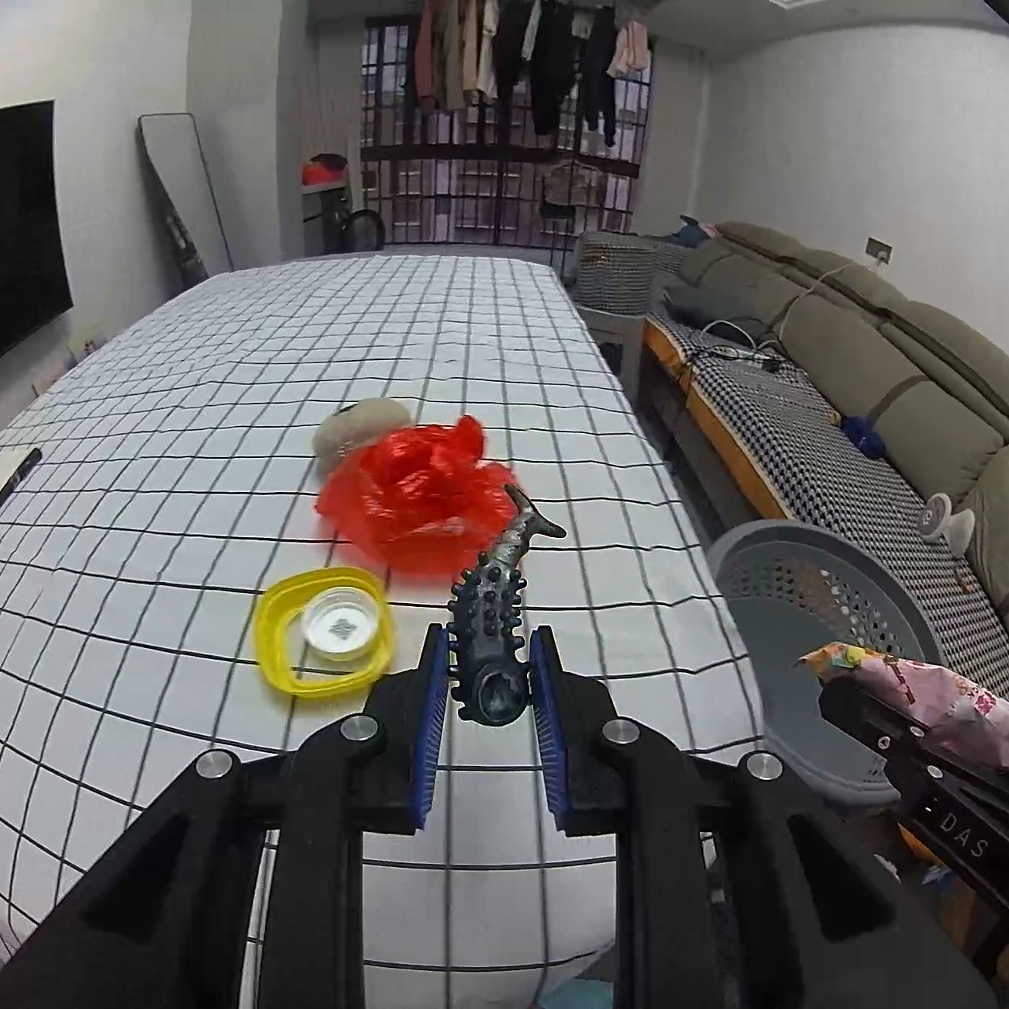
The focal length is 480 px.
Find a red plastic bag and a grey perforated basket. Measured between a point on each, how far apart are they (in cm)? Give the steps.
Red plastic bag: at (417, 499), depth ≈ 25.0 cm
Grey perforated basket: at (797, 587), depth ≈ 40.1 cm
Gap in the image plane ≈ 35.4 cm
Depth gap = 40.1 - 25.0 = 15.1 cm
Straight-line distance = √(gap in the image plane² + depth gap²) = √(35.4² + 15.1²) = 38.5 cm
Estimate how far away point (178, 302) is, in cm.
76.6
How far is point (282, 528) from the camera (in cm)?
30.1
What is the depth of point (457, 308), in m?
0.661
